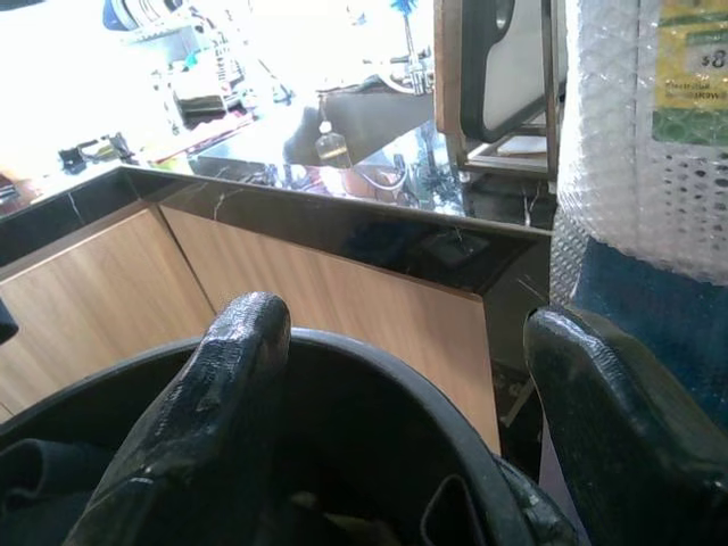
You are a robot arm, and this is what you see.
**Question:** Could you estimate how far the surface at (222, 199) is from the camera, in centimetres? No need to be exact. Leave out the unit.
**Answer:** 90

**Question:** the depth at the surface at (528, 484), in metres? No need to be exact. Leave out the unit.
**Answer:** 0.11

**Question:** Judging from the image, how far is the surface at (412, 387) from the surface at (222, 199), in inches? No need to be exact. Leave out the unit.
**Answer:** 32

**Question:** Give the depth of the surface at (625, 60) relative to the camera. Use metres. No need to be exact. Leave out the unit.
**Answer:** 0.18

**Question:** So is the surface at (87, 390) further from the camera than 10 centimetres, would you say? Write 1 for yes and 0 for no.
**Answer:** 1

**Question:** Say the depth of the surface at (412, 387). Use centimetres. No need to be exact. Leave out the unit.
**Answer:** 17

